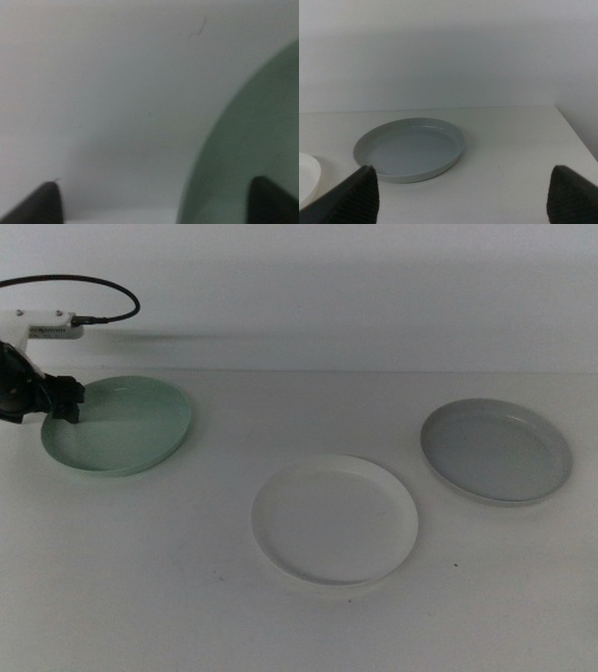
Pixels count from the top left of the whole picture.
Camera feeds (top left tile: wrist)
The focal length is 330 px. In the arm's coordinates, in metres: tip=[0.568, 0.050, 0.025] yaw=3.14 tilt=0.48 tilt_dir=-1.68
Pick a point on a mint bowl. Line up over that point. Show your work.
Mint bowl: pixel (291, 122)
Where the gripper would land: (150, 200)
Error right in the picture ≈ 0.062 m
Error up in the picture ≈ 0.032 m
Picture right, in the arm's axes = (cos(yaw), sin(yaw)) = (cos(3.14), sin(3.14)) = (-1.000, 0.002)
Picture up, in the arm's axes = (-sin(yaw), cos(yaw)) = (-0.002, -1.000)
Move = error right × picture right + error up × picture up = 0.062 × (-1.000, 0.002) + 0.032 × (-0.002, -1.000) = (-0.062, -0.032) m
Target = tip + move = (0.568, 0.050) + (-0.062, -0.032) = (0.506, 0.018) m
Distance to move = √((-0.062)² + (-0.032)²) = 0.070 m
Lined up already (within 0.02 m)? 0.070 ≥ 0.02, so no
